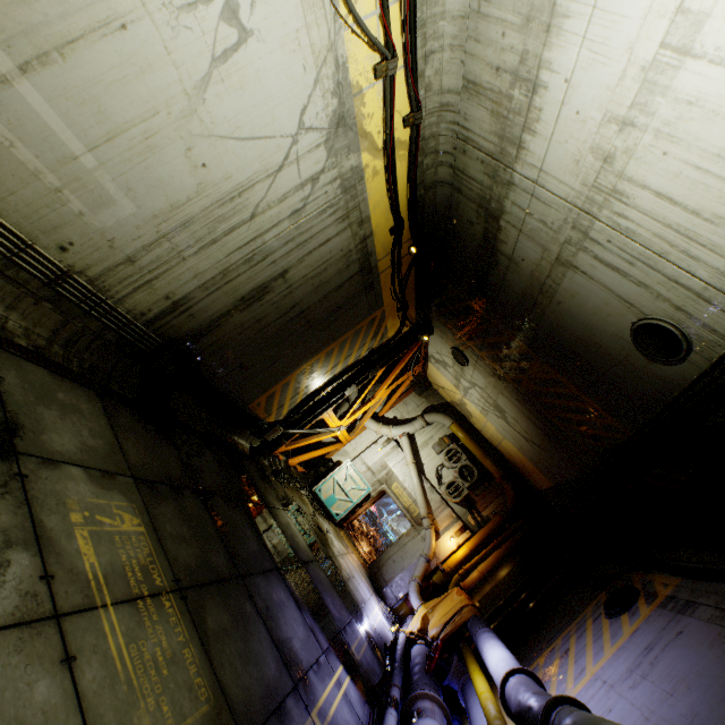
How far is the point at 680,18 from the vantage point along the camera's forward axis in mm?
3377

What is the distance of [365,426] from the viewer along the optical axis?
16.1 metres

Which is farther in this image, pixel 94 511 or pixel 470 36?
pixel 470 36

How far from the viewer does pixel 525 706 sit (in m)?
4.29

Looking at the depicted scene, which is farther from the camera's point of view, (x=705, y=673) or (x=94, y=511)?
(x=705, y=673)

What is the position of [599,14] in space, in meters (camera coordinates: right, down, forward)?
(2.50, -3.68, 3.83)

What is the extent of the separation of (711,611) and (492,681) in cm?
541

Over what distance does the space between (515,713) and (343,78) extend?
8507 millimetres

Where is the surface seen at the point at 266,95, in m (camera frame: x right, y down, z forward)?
(-1.18, -3.30, 4.48)

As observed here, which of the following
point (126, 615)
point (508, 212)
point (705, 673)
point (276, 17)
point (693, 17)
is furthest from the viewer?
point (508, 212)

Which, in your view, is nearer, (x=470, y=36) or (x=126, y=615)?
(x=126, y=615)

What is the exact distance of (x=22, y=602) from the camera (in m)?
2.45

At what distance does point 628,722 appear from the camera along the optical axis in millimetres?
4785

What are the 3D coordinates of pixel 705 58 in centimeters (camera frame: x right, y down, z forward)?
(322, -286, 340)

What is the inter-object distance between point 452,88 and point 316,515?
12.4 m

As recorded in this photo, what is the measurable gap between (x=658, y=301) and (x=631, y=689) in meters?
5.60

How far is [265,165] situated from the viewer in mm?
5090

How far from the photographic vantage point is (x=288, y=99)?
184 inches

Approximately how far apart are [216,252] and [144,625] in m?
4.67

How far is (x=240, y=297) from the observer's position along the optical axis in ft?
21.3

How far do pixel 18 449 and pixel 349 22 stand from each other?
5920 mm

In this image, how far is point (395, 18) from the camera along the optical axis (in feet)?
15.7

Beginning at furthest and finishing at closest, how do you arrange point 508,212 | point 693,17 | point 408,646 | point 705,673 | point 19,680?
point 408,646 > point 508,212 > point 705,673 > point 693,17 > point 19,680
